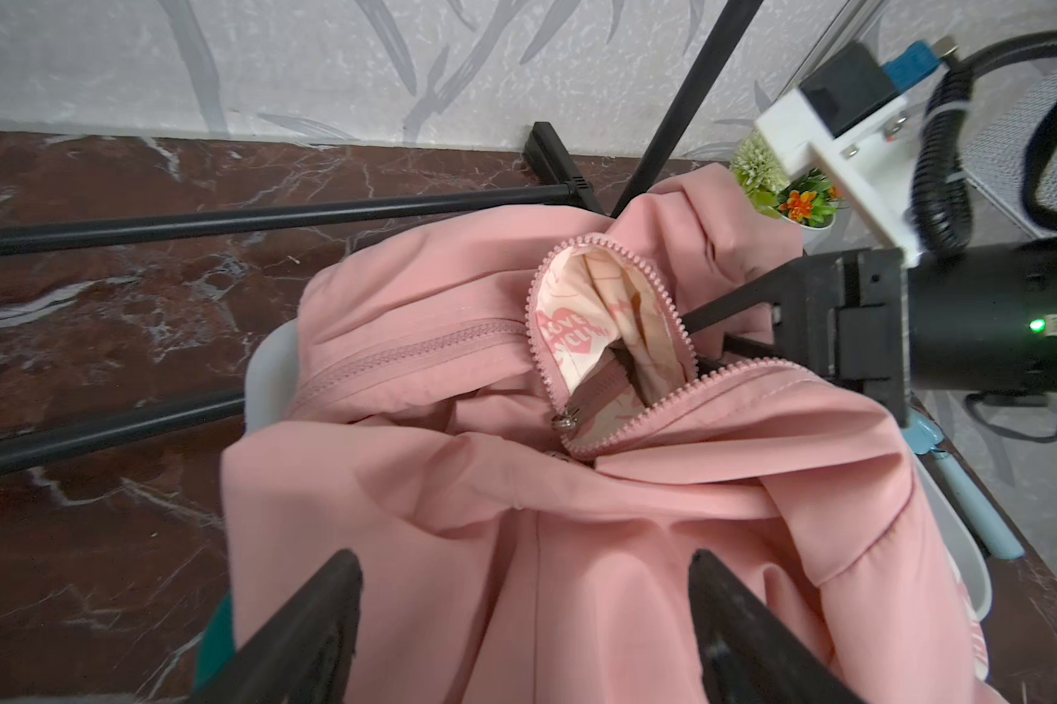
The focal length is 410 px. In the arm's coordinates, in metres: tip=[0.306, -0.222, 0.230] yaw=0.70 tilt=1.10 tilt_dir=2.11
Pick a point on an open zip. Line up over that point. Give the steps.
Open zip: pixel (672, 309)
Spot straight below the gripper: (429, 619)
Offset right in the picture ≈ 0.077 m
Offset up in the picture ≈ 0.109 m
Picture right, in the arm's axes = (cos(yaw), sin(yaw)) = (cos(0.70), sin(0.70)) = (0.765, 0.644)
Picture up, in the arm's axes = (-sin(yaw), cos(yaw)) = (-0.644, 0.765)
Move = offset right * picture right + offset up * picture up = 0.077 * (0.765, 0.644) + 0.109 * (-0.644, 0.765) = (-0.011, 0.133) m
New position = tip + move = (0.306, -0.222) + (-0.011, 0.133) = (0.295, -0.089) m
Length of the move = sqrt((-0.011)^2 + 0.133^2) = 0.133 m
Lined up before moving (within 0.02 m)? 0.133 >= 0.02, so no
